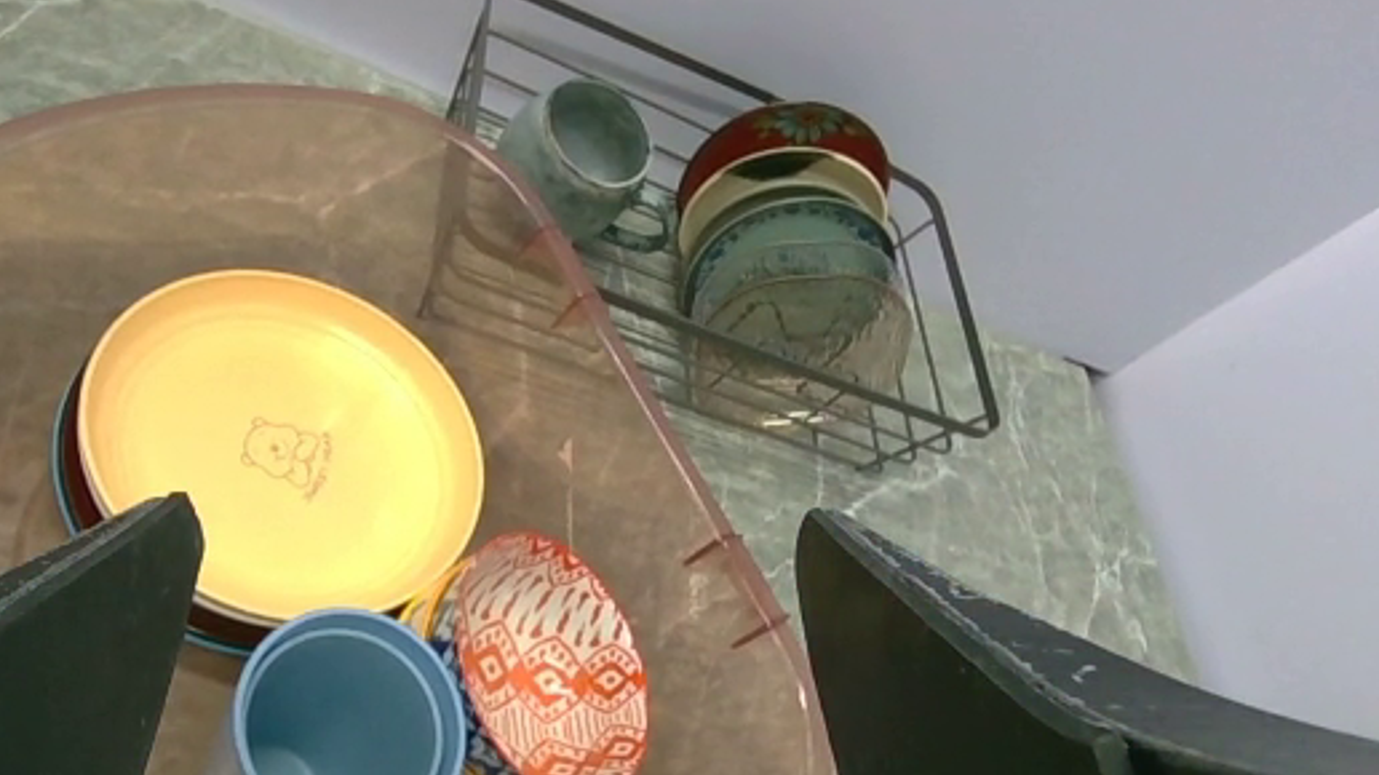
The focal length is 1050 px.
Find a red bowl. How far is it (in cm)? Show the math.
Position in the image: (781, 134)
Edge pixels: (691, 161), (880, 142)
Apparent size = √((880 − 691)² + (161 − 142)²) = 190 px
True size ≈ 13.5 cm
Depth = focal length × true size / apparent size = 1050 × 13.5 / 190 = 74.6 cm
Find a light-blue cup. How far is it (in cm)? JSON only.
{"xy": [340, 744], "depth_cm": 45.2}
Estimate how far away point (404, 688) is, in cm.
41.5
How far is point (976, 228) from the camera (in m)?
0.904
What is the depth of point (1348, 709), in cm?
80.6
